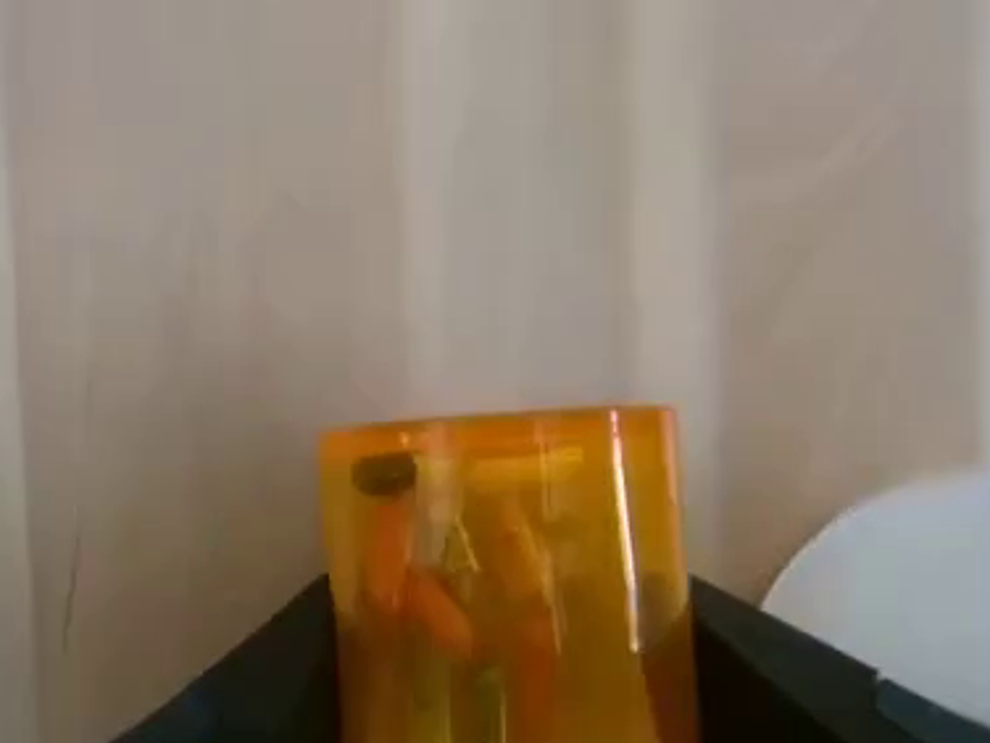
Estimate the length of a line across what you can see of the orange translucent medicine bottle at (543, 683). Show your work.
Actual span ≈ 3.5 cm
Edges: (342, 696), (691, 675)
Span in pixels = sqrt((691 - 342)^2 + (696 - 675)^2) = 350 px
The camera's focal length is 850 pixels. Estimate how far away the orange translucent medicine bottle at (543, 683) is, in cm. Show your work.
Distance from the camera = focal length * actual span / span in pixels = 850 * 3.5 / 350 = 8.5 cm
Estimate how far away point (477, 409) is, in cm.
10.5
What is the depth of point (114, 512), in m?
0.097
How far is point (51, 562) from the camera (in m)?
0.096
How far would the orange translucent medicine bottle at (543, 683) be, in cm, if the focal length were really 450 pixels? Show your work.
Distance from the camera = focal length * actual span / span in pixels = 450 * 3.5 / 350 = 4.5 cm
